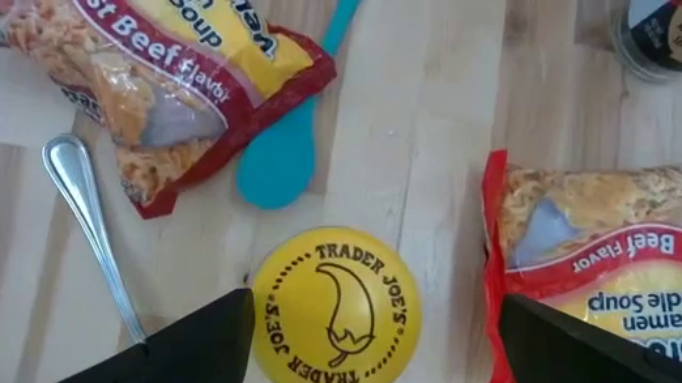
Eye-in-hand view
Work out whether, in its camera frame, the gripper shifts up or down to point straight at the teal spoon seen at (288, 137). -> up
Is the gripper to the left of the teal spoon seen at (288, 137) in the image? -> no
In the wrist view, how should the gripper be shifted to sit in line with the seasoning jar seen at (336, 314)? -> left by 1.2 centimeters, down by 0.4 centimeters
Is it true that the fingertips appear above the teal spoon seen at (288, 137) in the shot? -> no
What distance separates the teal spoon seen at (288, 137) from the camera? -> 21.9 centimeters
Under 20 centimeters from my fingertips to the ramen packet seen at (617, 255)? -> yes
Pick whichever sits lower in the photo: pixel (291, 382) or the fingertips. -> pixel (291, 382)
